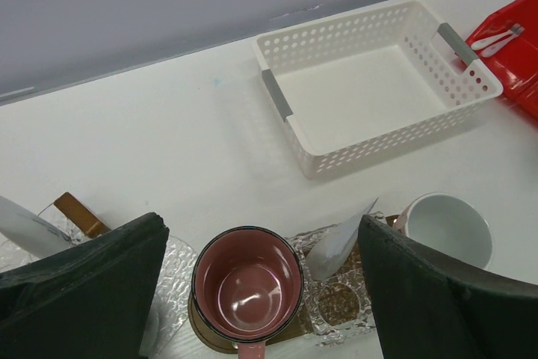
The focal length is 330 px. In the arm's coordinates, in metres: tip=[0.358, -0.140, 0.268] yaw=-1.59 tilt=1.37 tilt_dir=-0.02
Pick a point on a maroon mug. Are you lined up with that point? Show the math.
Maroon mug: pixel (248, 287)
Going straight down, the gripper lands at: (259, 294)
Offset right in the picture ≈ -0.012 m
Offset up in the picture ≈ 0.007 m
Picture right, in the arm's axes = (cos(yaw), sin(yaw)) = (cos(-1.59), sin(-1.59)) = (-0.019, -1.000)
Picture up, in the arm's axes = (-sin(yaw), cos(yaw)) = (1.000, -0.019)
Move = offset right * picture right + offset up * picture up = -0.012 * (-0.019, -1.000) + 0.007 * (1.000, -0.019) = (0.007, 0.012) m
Goal = tip + move = (0.358, -0.140) + (0.007, 0.012) = (0.365, -0.128) m
Length of the move = sqrt(0.007^2 + 0.012^2) = 0.014 m
Lined up (within 0.02 m)? 0.014 < 0.02, so yes
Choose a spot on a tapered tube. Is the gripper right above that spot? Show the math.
Tapered tube: pixel (338, 242)
Going straight down, the gripper lands at: (259, 294)
Offset right in the picture ≈ 0.058 m
Offset up in the picture ≈ 0.017 m
Picture right, in the arm's axes = (cos(yaw), sin(yaw)) = (cos(-1.59), sin(-1.59)) = (-0.019, -1.000)
Picture up, in the arm's axes = (-sin(yaw), cos(yaw)) = (1.000, -0.019)
Move = offset right * picture right + offset up * picture up = 0.058 * (-0.019, -1.000) + 0.017 * (1.000, -0.019) = (0.016, -0.058) m
Goal = tip + move = (0.358, -0.140) + (0.016, -0.058) = (0.374, -0.198) m
Length of the move = sqrt(0.016^2 + (-0.058)^2) = 0.060 m
Lined up (within 0.02 m)? 0.060 >= 0.02, so no
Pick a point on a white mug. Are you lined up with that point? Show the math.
White mug: pixel (445, 228)
Going straight down, the gripper lands at: (259, 294)
Offset right in the picture ≈ 0.186 m
Offset up in the picture ≈ 0.057 m
Picture right, in the arm's axes = (cos(yaw), sin(yaw)) = (cos(-1.59), sin(-1.59)) = (-0.019, -1.000)
Picture up, in the arm's axes = (-sin(yaw), cos(yaw)) = (1.000, -0.019)
Move = offset right * picture right + offset up * picture up = 0.186 * (-0.019, -1.000) + 0.057 * (1.000, -0.019) = (0.053, -0.187) m
Goal = tip + move = (0.358, -0.140) + (0.053, -0.187) = (0.411, -0.327) m
Length of the move = sqrt(0.053^2 + (-0.187)^2) = 0.194 m
Lined up (within 0.02 m)? 0.194 >= 0.02, so no
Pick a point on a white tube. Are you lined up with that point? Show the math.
White tube: pixel (1, 213)
Going straight down, the gripper lands at: (259, 294)
Offset right in the picture ≈ -0.204 m
Offset up in the picture ≈ 0.037 m
Picture right, in the arm's axes = (cos(yaw), sin(yaw)) = (cos(-1.59), sin(-1.59)) = (-0.019, -1.000)
Picture up, in the arm's axes = (-sin(yaw), cos(yaw)) = (1.000, -0.019)
Move = offset right * picture right + offset up * picture up = -0.204 * (-0.019, -1.000) + 0.037 * (1.000, -0.019) = (0.041, 0.203) m
Goal = tip + move = (0.358, -0.140) + (0.041, 0.203) = (0.399, 0.063) m
Length of the move = sqrt(0.041^2 + 0.203^2) = 0.207 m
Lined up (within 0.02 m)? 0.207 >= 0.02, so no
